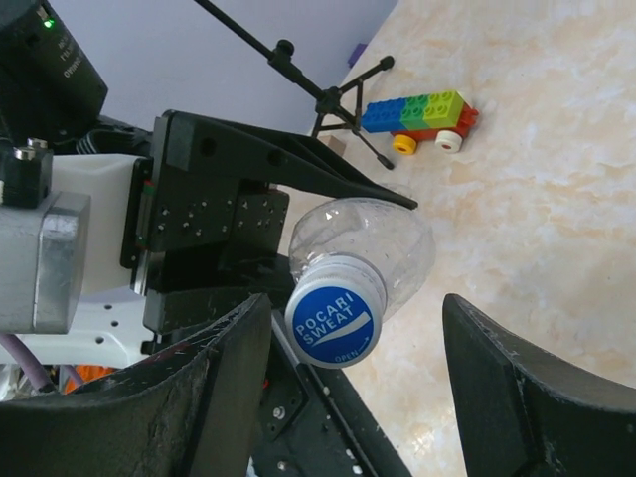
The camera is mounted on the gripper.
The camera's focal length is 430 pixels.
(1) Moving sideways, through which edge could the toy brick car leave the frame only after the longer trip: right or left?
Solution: Left
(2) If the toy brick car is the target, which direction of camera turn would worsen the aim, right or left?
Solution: Left
